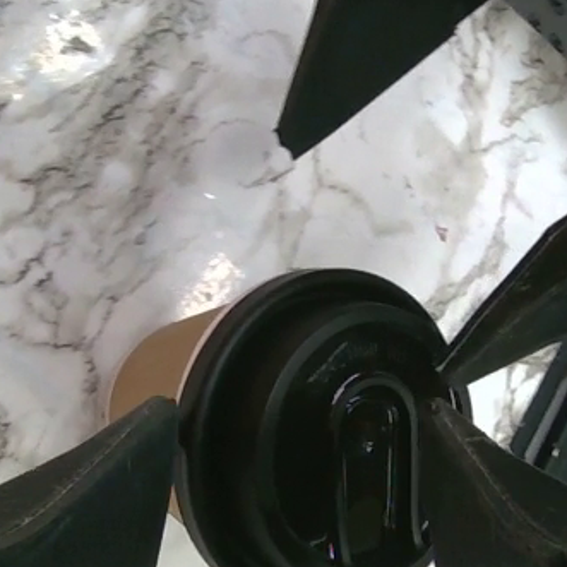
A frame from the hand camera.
Question: how far forward along the gripper's pointing direction is the black lid at (x=310, y=381) relative to the finger tips
Answer: 0.7cm

Question: What's the sideways correction so the jaws line up with the black lid at (x=310, y=381)?
Answer: right: 0.3cm

